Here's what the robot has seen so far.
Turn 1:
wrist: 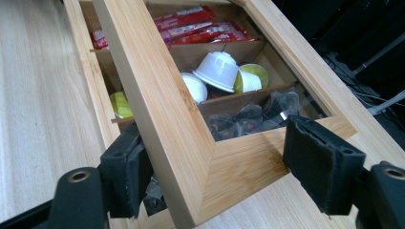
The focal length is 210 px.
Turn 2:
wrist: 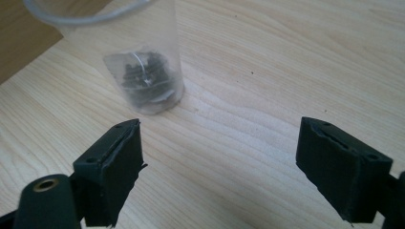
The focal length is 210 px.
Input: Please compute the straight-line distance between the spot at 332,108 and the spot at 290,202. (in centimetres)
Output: 8.0 centimetres
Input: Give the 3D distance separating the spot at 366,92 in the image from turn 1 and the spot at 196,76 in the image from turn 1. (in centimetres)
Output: 210.7 centimetres
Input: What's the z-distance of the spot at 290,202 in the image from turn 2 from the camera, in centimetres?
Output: 13.0 centimetres
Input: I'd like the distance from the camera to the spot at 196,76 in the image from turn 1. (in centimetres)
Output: 21.7 centimetres
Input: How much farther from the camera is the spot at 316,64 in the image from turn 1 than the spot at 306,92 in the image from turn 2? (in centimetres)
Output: 27.3 centimetres
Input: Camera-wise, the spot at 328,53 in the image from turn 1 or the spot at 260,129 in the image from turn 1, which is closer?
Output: the spot at 260,129 in the image from turn 1
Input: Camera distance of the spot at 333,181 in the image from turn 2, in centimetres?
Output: 7.3 centimetres
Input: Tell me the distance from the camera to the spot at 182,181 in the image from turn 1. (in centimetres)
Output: 7.0 centimetres
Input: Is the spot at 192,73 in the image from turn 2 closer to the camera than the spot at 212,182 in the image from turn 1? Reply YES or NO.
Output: NO
